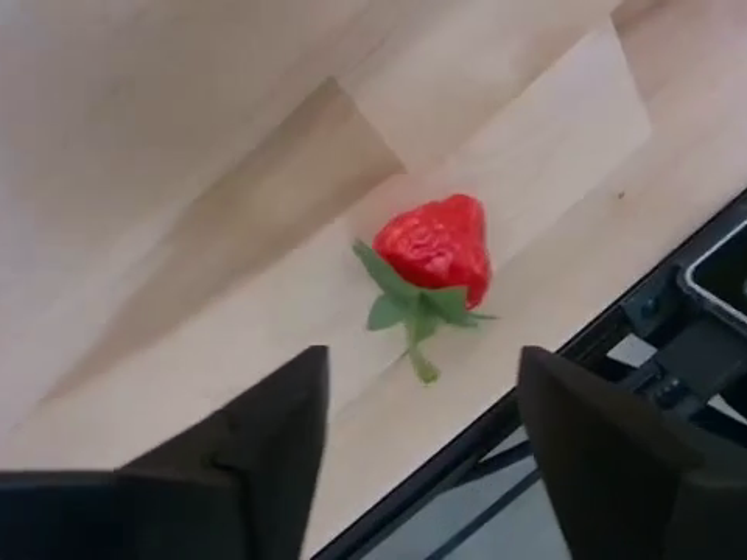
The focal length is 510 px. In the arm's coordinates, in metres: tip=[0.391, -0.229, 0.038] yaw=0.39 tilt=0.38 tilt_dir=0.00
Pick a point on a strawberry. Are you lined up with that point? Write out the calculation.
Strawberry: pixel (427, 265)
Where the gripper would land: (375, 291)
Offset right in the image ≈ 0.011 m
Offset up in the image ≈ 0.011 m
Image right, in the arm's axes = (cos(yaw), sin(yaw)) = (cos(0.39), sin(0.39)) = (0.925, 0.380)
Image up, in the arm's axes = (-sin(yaw), cos(yaw)) = (-0.380, 0.925)
Move = offset right * image right + offset up * image up = 0.011 * (0.925, 0.380) + 0.011 * (-0.380, 0.925) = (0.006, 0.014) m
Goal = tip + move = (0.391, -0.229) + (0.006, 0.014) = (0.397, -0.215) m
Distance to move = sqrt(0.006^2 + 0.014^2) = 0.015 m
Lined up (within 0.02 m)? 0.015 < 0.02, so yes
